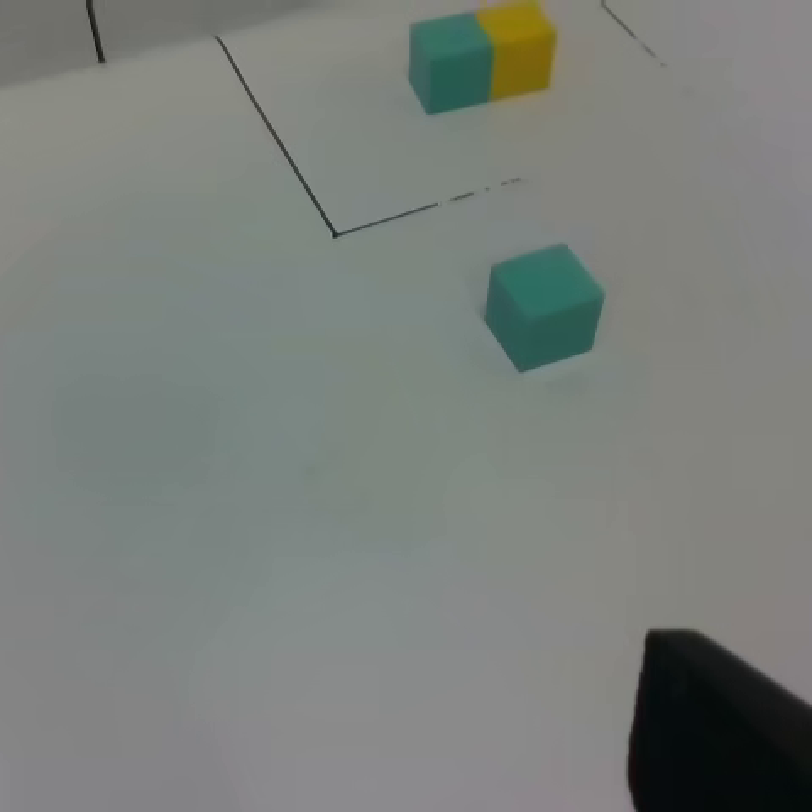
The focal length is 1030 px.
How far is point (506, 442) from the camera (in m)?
0.475
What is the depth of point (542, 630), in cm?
41.6
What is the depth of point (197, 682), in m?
0.416
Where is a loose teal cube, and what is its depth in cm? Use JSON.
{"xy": [543, 305], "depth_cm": 47.2}
